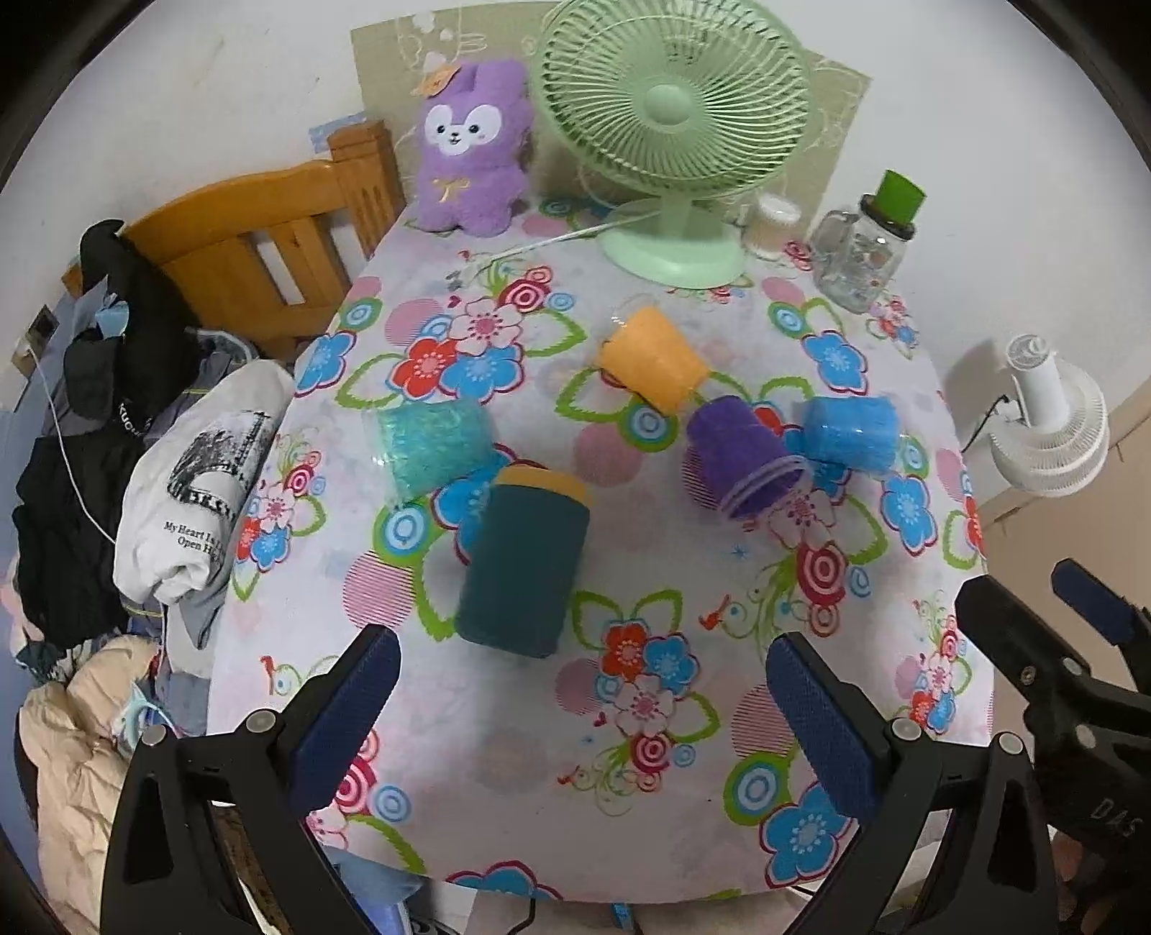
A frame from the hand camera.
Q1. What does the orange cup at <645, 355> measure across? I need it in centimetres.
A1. 7.2 cm

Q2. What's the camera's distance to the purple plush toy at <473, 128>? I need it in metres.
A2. 0.331 m

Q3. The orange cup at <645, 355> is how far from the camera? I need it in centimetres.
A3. 31.0 cm

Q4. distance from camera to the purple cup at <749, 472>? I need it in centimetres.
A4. 26.4 cm

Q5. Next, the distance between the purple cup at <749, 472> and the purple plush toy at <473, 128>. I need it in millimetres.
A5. 438 mm

